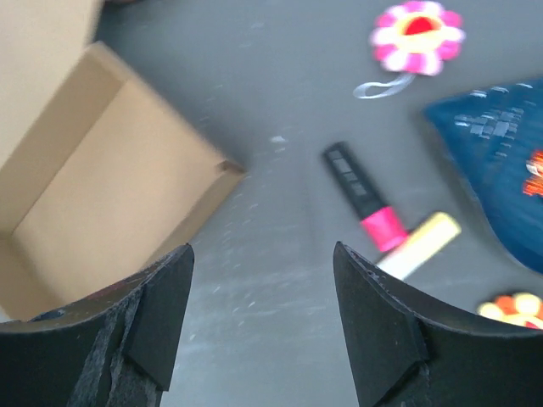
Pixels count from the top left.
Sanity check: how long is the pink marker really (centimetres)? 10.6 centimetres
Quick check: width of the pink marker (centimetres)? 2.5 centimetres
Depth-wise, the box @ 110,181 or the pink marker: which comes first? the pink marker
